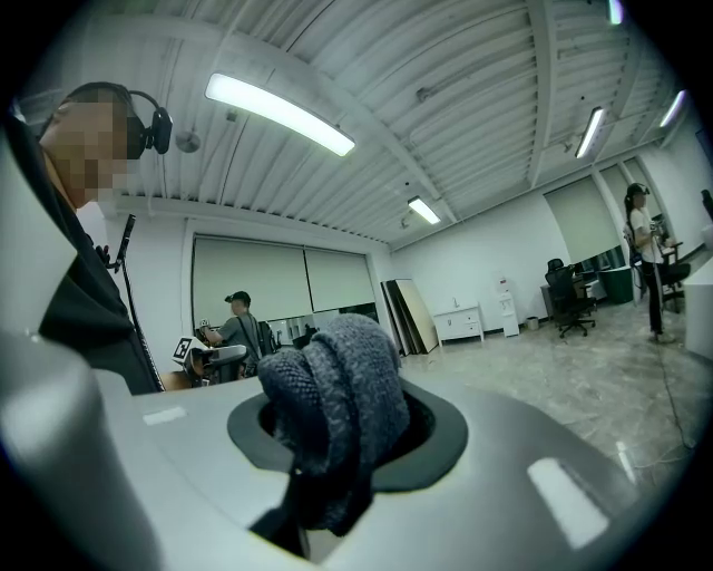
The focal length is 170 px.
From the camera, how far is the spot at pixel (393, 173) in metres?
2.1
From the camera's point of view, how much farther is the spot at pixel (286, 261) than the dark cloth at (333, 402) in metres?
2.7
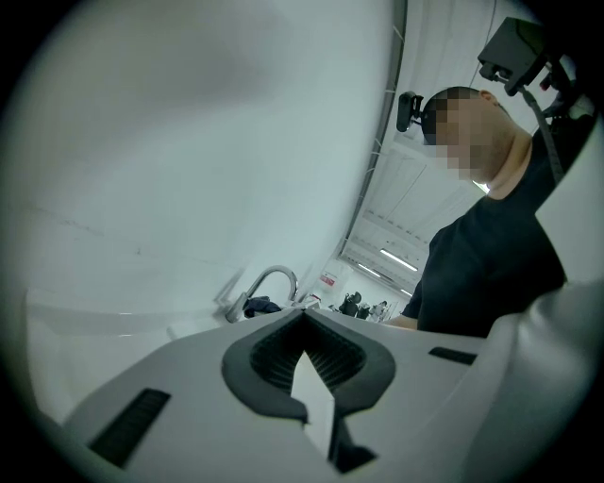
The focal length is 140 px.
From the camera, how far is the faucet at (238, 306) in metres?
0.5
